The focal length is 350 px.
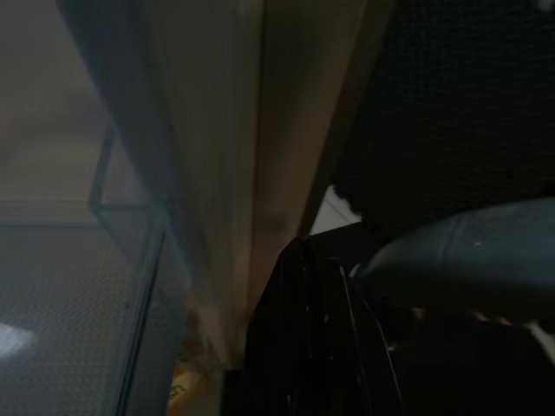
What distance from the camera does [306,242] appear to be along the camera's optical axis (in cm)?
10.2

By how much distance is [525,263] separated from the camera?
0.260 meters

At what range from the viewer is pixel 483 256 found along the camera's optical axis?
0.926 feet

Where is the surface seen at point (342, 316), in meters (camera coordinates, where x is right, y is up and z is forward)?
(0.013, -0.023, 0.074)

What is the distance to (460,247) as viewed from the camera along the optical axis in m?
0.302

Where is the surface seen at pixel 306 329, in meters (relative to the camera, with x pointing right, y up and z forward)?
(0.005, -0.026, 0.073)

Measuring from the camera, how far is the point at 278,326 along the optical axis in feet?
0.245

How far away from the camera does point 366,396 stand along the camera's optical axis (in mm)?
62

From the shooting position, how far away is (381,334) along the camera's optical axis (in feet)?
0.240

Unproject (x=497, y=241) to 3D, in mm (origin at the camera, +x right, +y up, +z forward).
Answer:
(172, -28, 280)

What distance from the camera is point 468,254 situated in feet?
0.962

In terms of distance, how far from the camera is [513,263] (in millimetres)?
265
